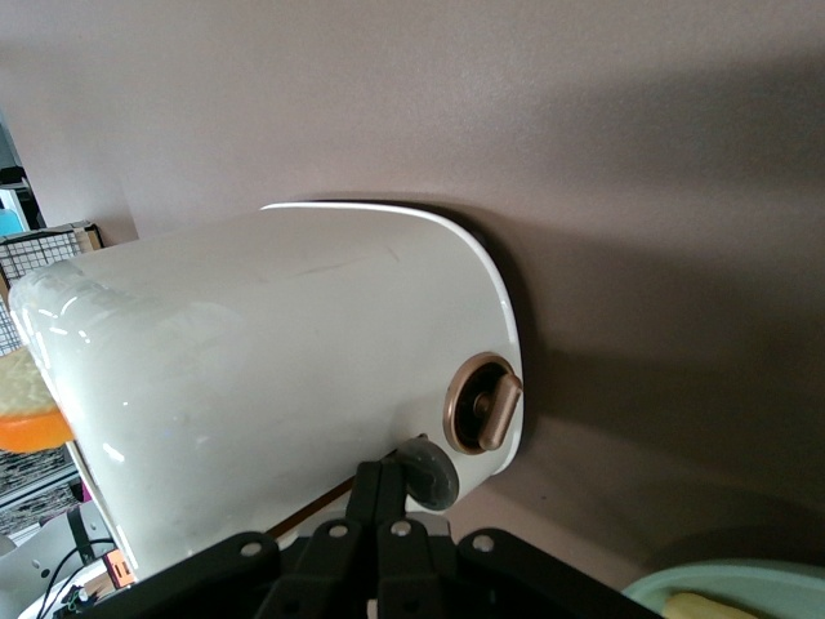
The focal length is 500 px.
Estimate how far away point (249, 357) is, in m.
0.141
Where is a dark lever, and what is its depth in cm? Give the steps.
Pixel: (427, 472)
Opposite edges: (403, 442), (451, 505)
Size in pixels = √((451 - 403)² + (505 - 442)²) = 79 px
Real size ≈ 2.5 cm
Depth = focal length × real size / size in pixels = 500 × 2.5 / 79 = 15.8 cm
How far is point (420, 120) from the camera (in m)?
0.225
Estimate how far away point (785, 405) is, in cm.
15.2
